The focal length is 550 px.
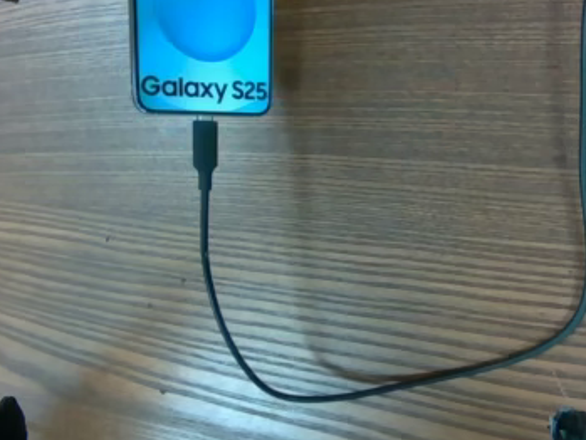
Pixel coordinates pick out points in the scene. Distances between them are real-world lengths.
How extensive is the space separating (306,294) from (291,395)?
0.066 m

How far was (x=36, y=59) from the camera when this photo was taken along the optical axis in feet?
1.199

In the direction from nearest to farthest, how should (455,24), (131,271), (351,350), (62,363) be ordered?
(455,24)
(351,350)
(131,271)
(62,363)

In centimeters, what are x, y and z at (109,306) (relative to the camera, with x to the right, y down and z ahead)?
(-12.6, 6.0, 37.4)

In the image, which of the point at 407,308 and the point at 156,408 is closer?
the point at 407,308

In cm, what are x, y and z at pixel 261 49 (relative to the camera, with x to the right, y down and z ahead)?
(-1.5, -8.1, 26.0)

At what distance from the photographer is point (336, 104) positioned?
0.287m

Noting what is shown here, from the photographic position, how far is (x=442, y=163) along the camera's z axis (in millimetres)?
270

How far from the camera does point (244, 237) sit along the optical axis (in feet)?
1.056

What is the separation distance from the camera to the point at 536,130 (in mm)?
251

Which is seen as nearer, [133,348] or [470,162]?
[470,162]

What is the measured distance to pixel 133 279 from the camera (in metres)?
0.361

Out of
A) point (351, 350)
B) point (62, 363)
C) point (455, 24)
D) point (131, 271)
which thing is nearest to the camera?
point (455, 24)

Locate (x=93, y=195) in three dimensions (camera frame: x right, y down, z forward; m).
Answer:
(-0.134, -0.016, 0.364)

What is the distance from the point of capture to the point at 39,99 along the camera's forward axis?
37.0cm

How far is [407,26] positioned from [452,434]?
0.698ft

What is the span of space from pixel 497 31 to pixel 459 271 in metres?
0.115

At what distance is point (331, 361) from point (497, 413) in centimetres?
9.2

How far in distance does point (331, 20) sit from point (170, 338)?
22.0 centimetres

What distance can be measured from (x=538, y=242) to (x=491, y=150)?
0.161ft

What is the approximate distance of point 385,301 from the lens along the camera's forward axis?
0.293 metres

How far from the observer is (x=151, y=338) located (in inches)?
14.29

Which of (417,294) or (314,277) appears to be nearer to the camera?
(417,294)
